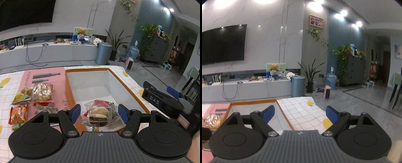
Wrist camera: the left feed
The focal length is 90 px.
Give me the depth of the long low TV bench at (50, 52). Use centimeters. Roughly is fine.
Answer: 127 cm
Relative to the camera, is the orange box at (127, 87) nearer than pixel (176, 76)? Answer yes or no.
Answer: yes
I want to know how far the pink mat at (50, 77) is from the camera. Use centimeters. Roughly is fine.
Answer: 45 cm
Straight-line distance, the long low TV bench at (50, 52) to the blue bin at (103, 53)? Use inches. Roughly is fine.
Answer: 35 in
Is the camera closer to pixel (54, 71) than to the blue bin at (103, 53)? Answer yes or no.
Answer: yes
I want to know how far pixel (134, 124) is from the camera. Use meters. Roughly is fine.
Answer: 0.07 m
